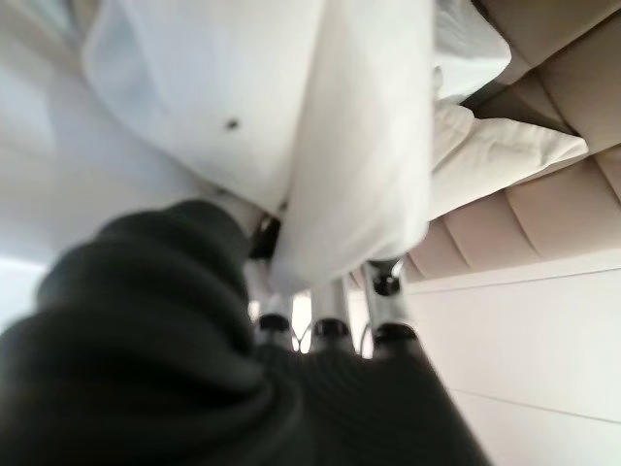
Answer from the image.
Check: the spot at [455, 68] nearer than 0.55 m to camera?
Yep

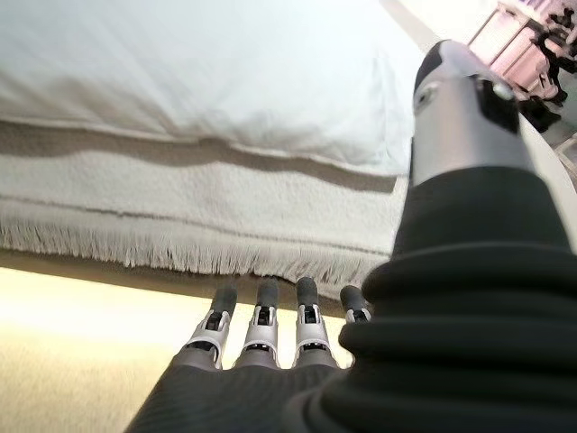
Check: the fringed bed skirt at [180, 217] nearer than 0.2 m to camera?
Nope

